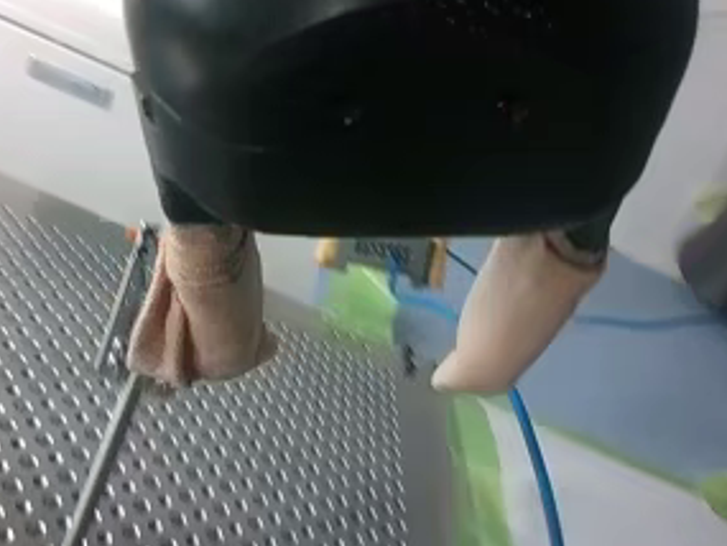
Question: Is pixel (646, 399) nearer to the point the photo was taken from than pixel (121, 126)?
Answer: yep

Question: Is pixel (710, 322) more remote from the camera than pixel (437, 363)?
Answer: yep

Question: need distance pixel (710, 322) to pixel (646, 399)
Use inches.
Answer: About 13.9 inches.

